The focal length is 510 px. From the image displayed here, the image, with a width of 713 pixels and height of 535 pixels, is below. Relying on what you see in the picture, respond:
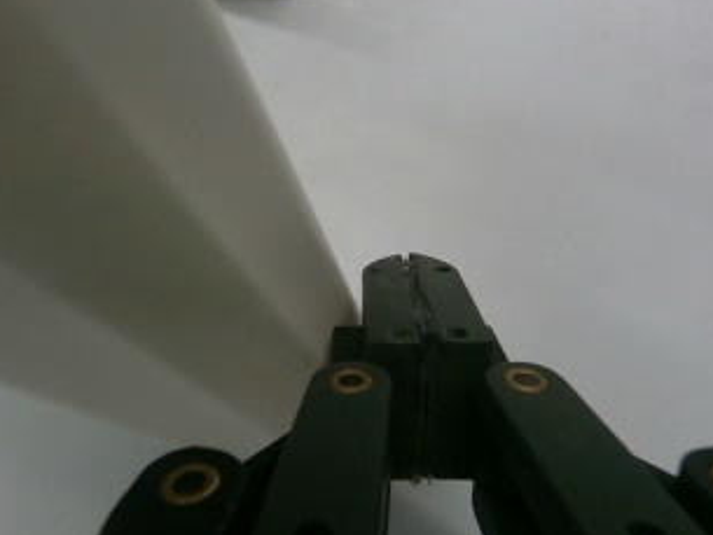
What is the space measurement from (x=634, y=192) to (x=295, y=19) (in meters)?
0.14

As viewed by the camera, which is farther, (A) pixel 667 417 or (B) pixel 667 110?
(B) pixel 667 110

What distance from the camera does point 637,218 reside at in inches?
5.46

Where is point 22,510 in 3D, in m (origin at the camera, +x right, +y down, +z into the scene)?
(-0.086, 0.063, 0.131)

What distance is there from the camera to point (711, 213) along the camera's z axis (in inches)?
5.34

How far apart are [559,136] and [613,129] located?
1.6 cm

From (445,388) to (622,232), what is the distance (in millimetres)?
90

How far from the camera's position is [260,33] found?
0.666 feet

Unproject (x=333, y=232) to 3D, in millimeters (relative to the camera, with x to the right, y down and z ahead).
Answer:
(-7, -11, 154)

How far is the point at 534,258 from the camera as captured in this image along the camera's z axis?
139mm

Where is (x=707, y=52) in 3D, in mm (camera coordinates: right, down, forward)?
(113, -69, 161)

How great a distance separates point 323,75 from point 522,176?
83 mm

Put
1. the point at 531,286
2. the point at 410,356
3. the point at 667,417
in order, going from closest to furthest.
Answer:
the point at 410,356 < the point at 667,417 < the point at 531,286

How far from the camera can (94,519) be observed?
4.97 inches

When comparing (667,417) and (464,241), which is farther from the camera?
(464,241)

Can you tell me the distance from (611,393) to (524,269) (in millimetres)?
38

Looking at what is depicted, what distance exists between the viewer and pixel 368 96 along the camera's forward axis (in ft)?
0.58

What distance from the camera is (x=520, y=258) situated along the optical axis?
139 millimetres

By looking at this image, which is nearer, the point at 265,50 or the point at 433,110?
the point at 433,110

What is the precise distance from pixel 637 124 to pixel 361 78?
0.09 m

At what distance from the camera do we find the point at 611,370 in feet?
0.40

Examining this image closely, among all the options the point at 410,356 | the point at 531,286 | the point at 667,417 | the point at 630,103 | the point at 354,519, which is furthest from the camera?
the point at 630,103

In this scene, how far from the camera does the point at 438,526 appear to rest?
11.3 centimetres
